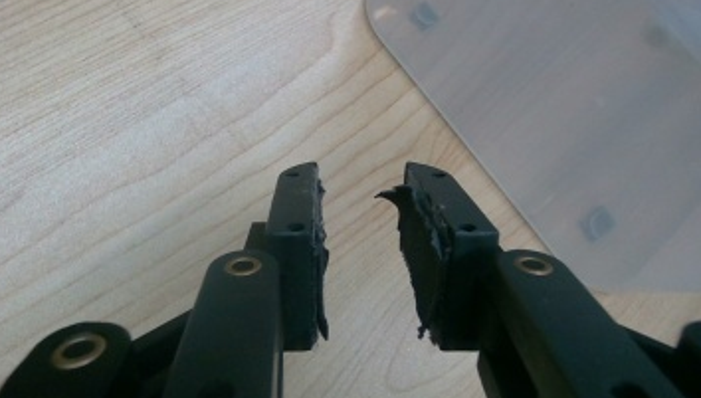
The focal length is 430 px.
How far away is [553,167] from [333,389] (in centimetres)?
13.2

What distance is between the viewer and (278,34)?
17.5 centimetres

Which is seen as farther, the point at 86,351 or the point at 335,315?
the point at 335,315

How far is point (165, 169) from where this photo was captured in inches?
5.90

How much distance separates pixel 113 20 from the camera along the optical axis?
159mm

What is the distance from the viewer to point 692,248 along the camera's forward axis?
0.20 m

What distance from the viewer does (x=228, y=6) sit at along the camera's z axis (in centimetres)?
17.2

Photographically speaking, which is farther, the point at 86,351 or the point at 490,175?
the point at 490,175

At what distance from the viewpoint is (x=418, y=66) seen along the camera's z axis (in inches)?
7.27

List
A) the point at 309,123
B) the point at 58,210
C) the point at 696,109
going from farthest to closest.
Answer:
the point at 696,109, the point at 309,123, the point at 58,210

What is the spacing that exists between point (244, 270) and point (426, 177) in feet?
0.16

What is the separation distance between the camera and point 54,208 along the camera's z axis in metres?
0.14

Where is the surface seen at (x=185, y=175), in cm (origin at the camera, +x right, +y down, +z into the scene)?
(-5.9, -0.9, 15.1)

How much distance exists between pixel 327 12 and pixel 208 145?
7.8cm

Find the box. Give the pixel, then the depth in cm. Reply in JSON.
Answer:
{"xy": [583, 96], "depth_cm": 20.8}

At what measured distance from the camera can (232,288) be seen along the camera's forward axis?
69 mm

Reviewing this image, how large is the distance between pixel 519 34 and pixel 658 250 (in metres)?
0.12

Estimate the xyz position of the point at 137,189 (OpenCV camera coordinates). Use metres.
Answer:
(-0.074, -0.003, 0.146)
